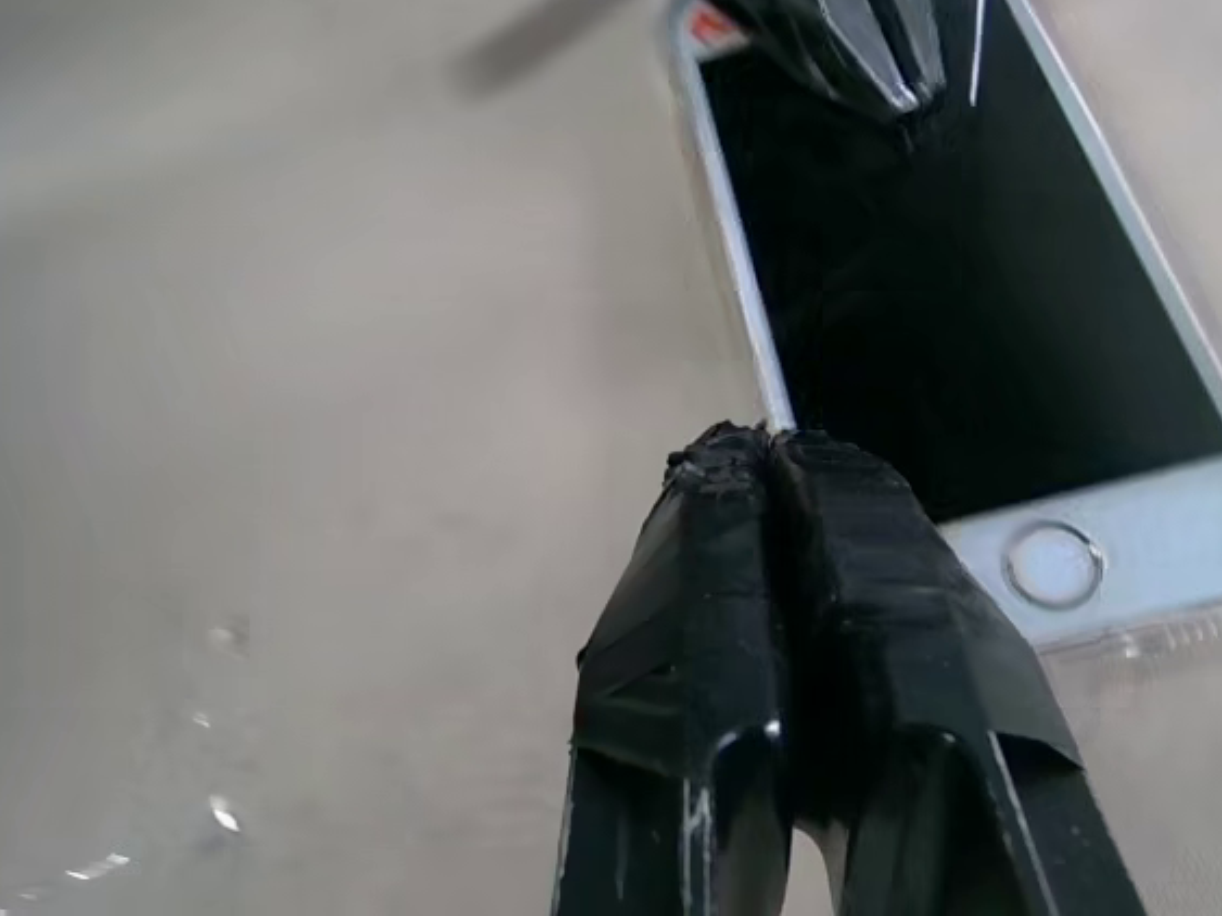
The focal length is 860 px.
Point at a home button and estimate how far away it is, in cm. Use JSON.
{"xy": [1055, 565], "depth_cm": 10.6}
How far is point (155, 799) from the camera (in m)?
0.122
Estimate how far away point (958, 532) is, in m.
0.109
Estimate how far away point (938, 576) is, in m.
0.067
